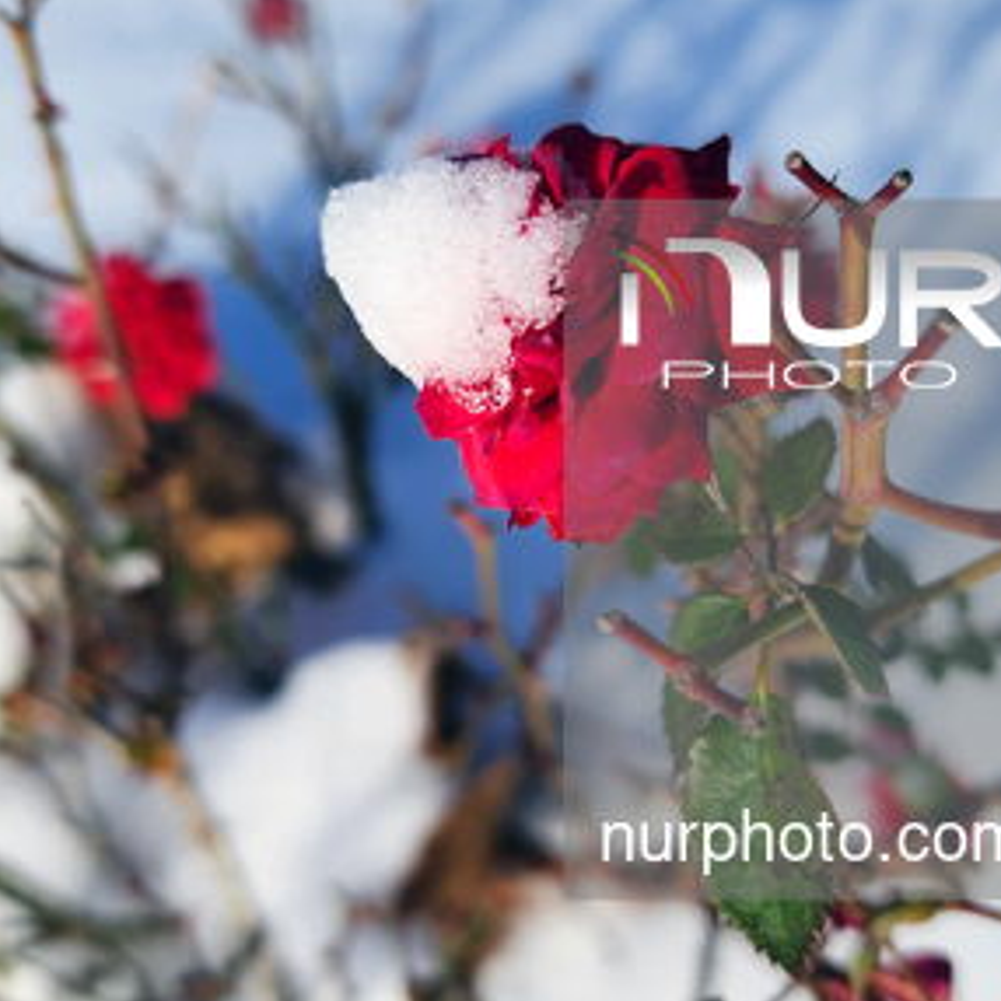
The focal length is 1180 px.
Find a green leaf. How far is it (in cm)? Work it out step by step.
Location: (747, 866)
Endpoints: (733, 722), (789, 971)
Span in pixels = √((789 − 733)² + (971 − 722)²) = 255 px
True span ≈ 3.7 cm
Distance from the camera = focal length × true span / span in pixels = 1180 × 3.7 / 255 = 17.1 cm
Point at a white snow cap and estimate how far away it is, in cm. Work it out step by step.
Location: (446, 267)
Endpoints: (369, 180), (512, 358)
Span in pixels = √((512 − 369)² + (358 − 180)²) = 228 px
True span ≈ 3.1 cm
Distance from the camera = focal length × true span / span in pixels = 1180 × 3.1 / 228 = 16.0 cm
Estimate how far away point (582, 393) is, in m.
0.155
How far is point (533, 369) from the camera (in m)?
0.151
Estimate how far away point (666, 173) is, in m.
0.154
